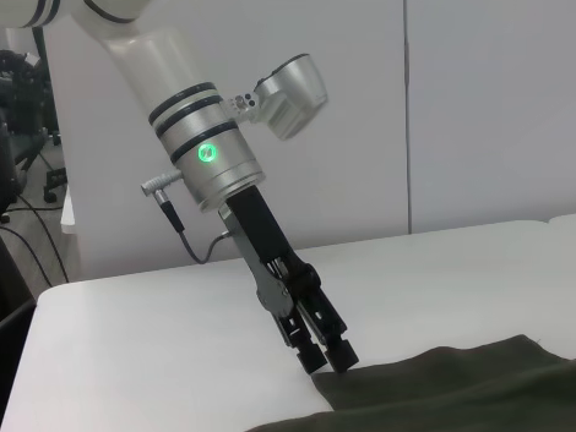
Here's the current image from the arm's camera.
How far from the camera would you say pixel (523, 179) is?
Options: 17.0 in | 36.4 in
36.4 in
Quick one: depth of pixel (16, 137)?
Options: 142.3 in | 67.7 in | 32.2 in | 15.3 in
67.7 in
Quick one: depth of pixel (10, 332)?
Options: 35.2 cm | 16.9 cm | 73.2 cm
73.2 cm
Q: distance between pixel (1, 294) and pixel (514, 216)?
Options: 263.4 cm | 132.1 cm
132.1 cm
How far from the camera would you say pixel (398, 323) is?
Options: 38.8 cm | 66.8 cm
66.8 cm
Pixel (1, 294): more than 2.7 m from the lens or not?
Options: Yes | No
No
